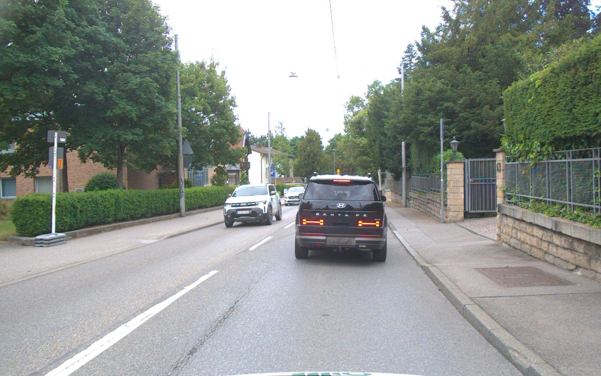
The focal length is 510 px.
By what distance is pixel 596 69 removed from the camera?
674 cm

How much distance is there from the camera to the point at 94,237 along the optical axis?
1672 cm

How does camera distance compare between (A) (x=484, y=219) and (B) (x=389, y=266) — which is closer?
(B) (x=389, y=266)

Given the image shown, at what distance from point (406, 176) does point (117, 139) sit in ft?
56.1

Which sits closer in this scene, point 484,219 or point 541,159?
point 541,159

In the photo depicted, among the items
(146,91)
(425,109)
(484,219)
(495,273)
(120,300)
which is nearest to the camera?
(120,300)

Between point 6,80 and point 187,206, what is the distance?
35.8 ft

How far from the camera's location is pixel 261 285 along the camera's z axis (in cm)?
785

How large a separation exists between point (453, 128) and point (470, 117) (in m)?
0.74

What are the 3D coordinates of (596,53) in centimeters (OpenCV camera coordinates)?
(389, -168, 676)

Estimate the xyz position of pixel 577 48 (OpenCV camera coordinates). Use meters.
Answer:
(3.96, -1.89, 7.36)

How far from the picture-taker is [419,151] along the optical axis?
84.5ft

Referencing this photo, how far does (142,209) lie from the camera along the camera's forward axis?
2236cm

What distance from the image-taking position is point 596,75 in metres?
6.77

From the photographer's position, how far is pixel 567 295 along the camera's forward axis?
6364 millimetres

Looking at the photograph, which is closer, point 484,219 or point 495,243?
point 495,243

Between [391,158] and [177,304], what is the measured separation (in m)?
28.2

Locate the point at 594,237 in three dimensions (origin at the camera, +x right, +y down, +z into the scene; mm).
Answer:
(3947, 681, 6904)

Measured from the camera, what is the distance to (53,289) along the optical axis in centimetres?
817

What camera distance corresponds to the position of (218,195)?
34826 millimetres

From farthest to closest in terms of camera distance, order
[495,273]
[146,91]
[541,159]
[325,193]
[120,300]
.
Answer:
[146,91]
[325,193]
[541,159]
[495,273]
[120,300]

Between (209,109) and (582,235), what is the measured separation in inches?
1209

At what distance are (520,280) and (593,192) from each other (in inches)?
63.6
